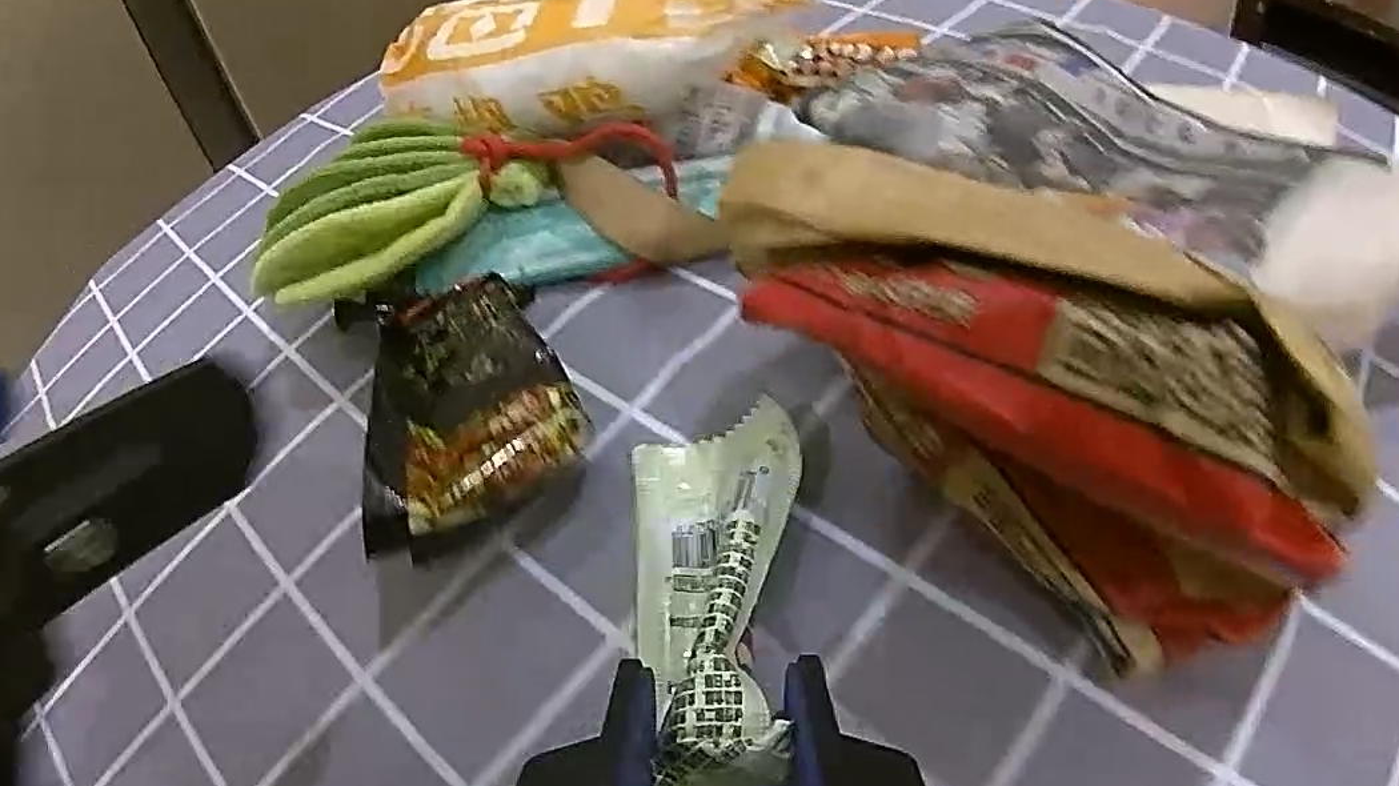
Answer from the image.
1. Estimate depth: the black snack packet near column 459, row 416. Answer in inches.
5.9
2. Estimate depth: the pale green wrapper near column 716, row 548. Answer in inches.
5.3
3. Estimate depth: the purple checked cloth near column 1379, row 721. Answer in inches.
4.2
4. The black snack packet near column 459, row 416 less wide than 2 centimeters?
no
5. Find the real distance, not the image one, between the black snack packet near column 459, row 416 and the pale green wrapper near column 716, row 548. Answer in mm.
56
